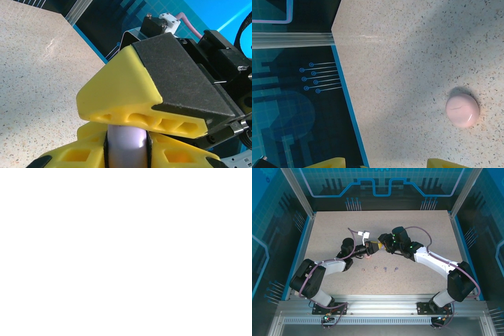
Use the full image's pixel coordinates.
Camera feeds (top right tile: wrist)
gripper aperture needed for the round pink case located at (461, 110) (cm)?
~4.5 cm
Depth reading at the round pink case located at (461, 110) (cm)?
~25.0 cm
